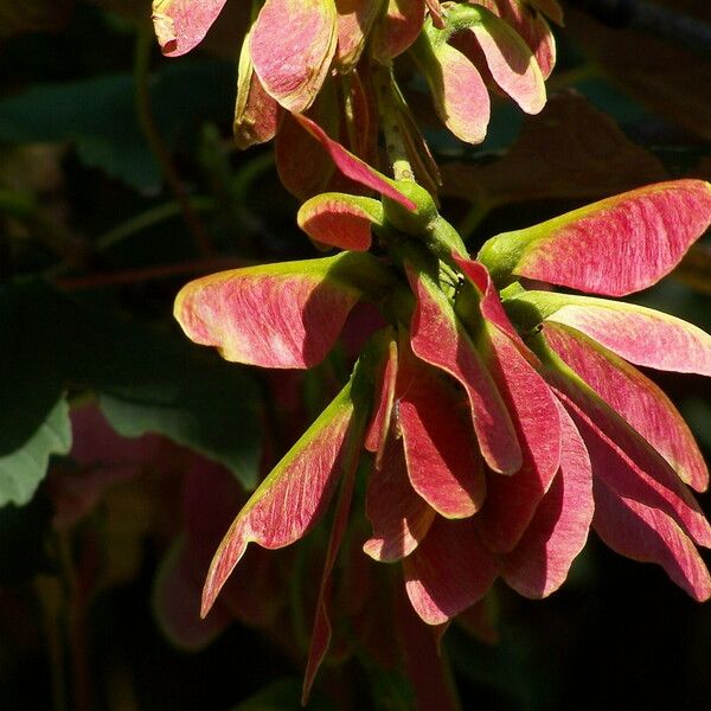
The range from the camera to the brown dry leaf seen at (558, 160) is 32 cm.
